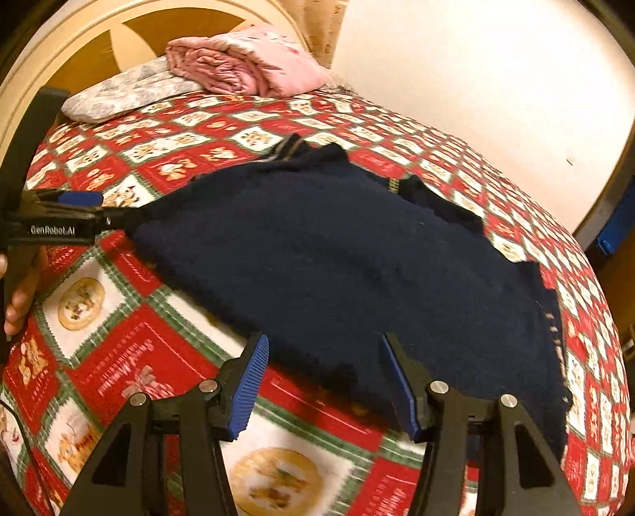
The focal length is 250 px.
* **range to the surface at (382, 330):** 0.17 m.
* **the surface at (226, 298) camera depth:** 0.16 m.
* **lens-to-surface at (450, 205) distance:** 0.31 m.
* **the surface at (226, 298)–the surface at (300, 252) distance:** 0.07 m.
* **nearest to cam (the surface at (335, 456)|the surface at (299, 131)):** The surface at (335, 456).
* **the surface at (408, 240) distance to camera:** 0.24 m.
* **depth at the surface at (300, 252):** 0.20 m.
